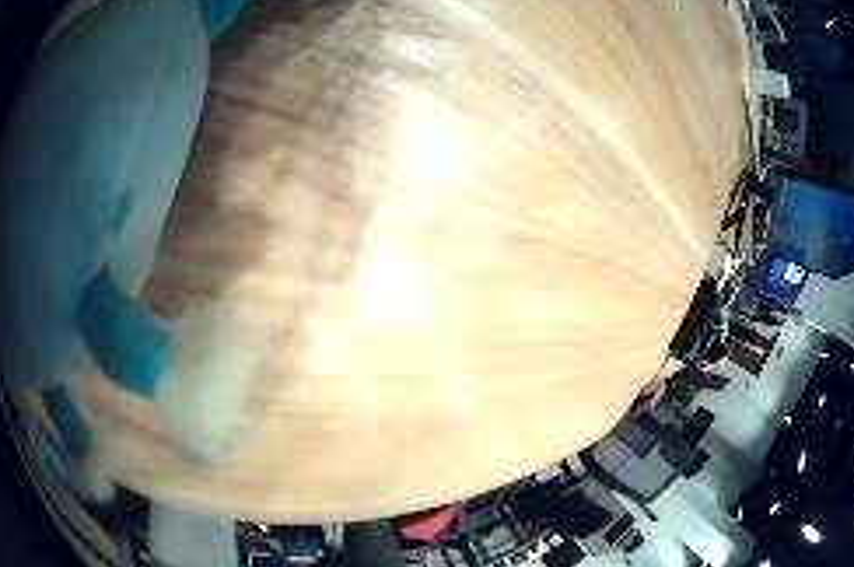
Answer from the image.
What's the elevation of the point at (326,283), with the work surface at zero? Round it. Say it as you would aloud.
Zero centimetres.
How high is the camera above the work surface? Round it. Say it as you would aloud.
Eight centimetres.
